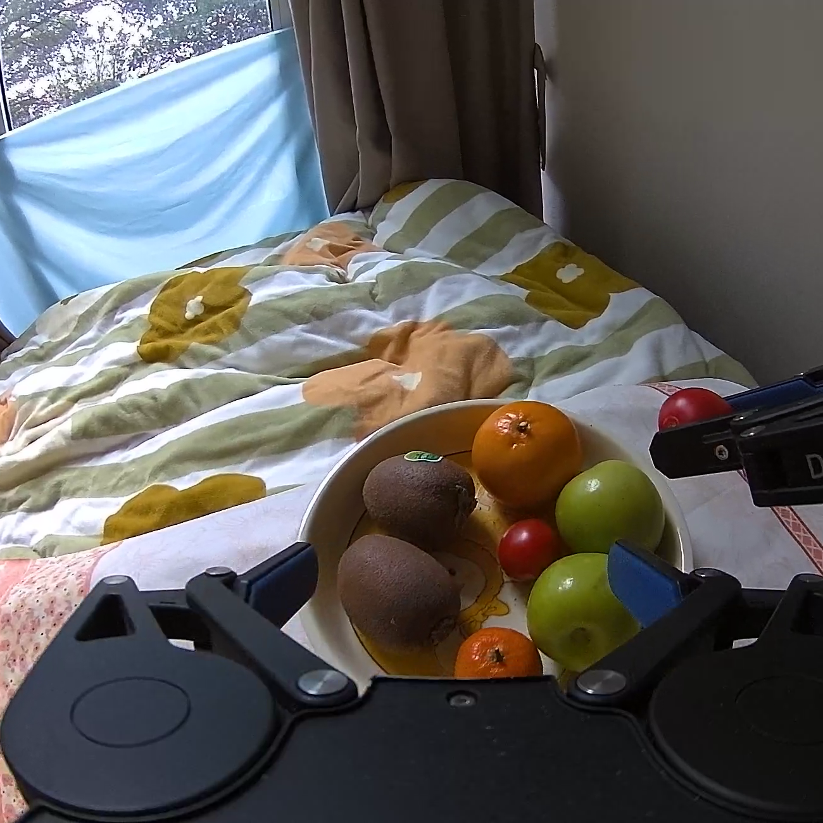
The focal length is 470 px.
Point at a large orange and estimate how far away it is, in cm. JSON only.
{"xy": [527, 449], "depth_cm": 23.7}
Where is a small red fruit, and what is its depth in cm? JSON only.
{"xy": [531, 544], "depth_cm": 22.0}
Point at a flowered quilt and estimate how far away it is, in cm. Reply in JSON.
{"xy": [154, 401], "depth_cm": 61.0}
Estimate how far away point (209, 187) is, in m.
1.039
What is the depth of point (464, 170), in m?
1.125
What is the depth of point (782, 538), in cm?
24.2
